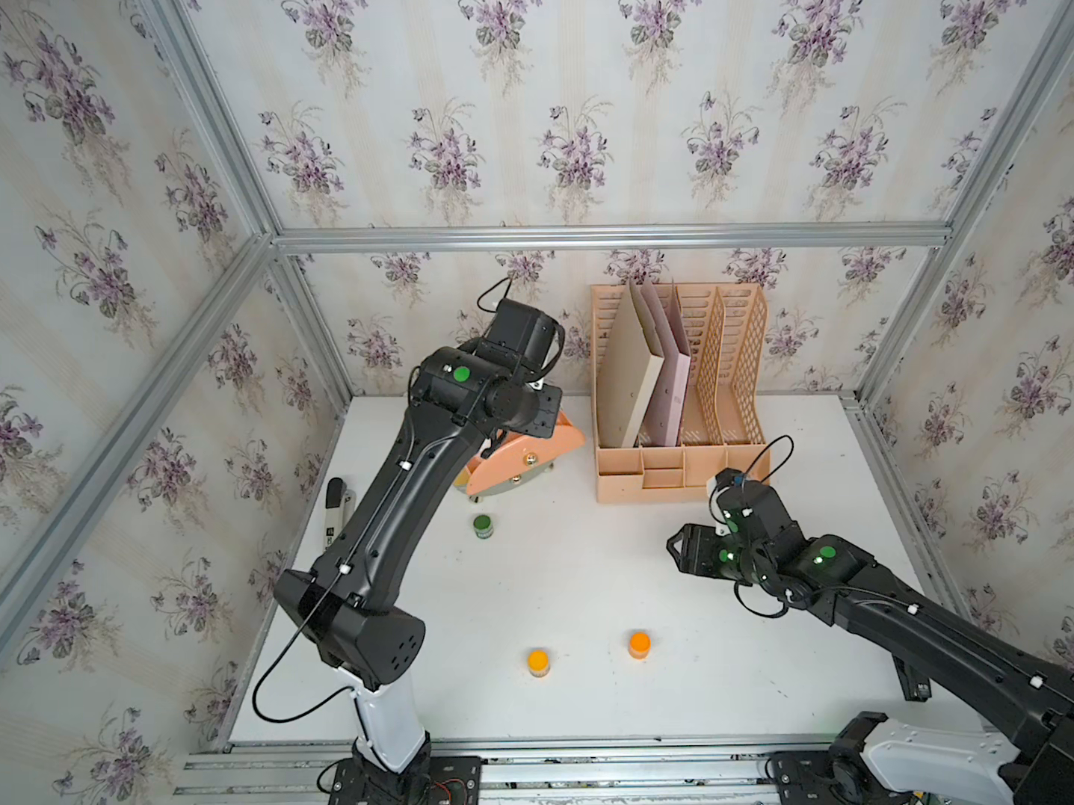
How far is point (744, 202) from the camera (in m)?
0.956
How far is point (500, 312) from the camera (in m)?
0.553
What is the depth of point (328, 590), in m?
0.438
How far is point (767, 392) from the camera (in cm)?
126.5
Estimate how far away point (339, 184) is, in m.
0.917
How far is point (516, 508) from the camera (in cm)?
102.4
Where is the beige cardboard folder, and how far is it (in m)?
(621, 397), 1.050 m
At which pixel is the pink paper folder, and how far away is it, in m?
(662, 426), 1.020 m
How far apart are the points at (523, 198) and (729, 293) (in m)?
0.440
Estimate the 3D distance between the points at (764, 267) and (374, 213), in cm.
72.2
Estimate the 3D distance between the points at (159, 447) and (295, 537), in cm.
35.1
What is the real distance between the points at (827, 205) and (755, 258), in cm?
14.6
